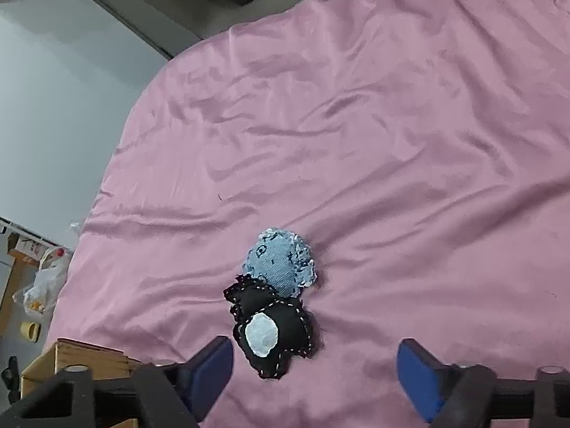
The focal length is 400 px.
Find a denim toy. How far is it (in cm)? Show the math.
Location: (285, 259)
Edges: (270, 286), (300, 237)
Span in the image = √((300 − 270)² + (286 − 237)²) = 57 px
Physical span ≈ 4.1 cm
Distance = focal length × physical span / span in the image = 400 × 4.1 / 57 = 28.8 cm
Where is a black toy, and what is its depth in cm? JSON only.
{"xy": [274, 332], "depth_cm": 24.9}
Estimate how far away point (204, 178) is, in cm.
40.9
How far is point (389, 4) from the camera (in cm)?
32.5
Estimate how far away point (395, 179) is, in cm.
26.8
